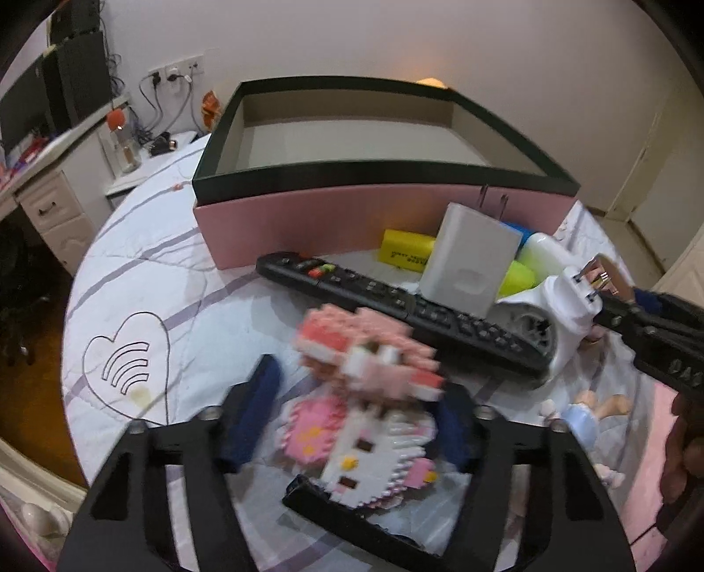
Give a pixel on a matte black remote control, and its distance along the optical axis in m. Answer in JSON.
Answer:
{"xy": [396, 303], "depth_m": 0.111}

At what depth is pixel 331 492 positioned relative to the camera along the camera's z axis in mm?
76

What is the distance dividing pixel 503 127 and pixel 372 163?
22.8 cm

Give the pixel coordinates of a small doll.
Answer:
[590,409]

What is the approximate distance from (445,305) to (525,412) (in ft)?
0.244

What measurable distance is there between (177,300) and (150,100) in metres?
1.226

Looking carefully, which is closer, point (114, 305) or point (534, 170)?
point (114, 305)

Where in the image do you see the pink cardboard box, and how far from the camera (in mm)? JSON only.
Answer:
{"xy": [387, 219], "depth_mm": 146}

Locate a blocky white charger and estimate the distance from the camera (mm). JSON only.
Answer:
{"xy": [471, 263], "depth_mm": 121}

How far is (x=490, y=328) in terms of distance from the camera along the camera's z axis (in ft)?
0.361

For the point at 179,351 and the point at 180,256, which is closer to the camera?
the point at 179,351

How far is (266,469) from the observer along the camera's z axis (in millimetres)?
89

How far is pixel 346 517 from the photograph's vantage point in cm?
6.8

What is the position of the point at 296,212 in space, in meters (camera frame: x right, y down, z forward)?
(-0.024, -0.038, 0.129)

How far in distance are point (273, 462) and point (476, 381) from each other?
101 mm

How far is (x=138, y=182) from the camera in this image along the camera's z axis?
2.232ft

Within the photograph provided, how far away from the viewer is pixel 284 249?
14.7cm

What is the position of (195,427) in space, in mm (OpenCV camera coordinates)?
(-46, 42, 66)

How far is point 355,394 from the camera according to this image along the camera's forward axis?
0.293 feet

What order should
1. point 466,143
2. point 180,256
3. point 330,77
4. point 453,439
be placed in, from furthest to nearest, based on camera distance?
point 466,143 → point 330,77 → point 180,256 → point 453,439

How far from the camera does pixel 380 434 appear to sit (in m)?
0.084
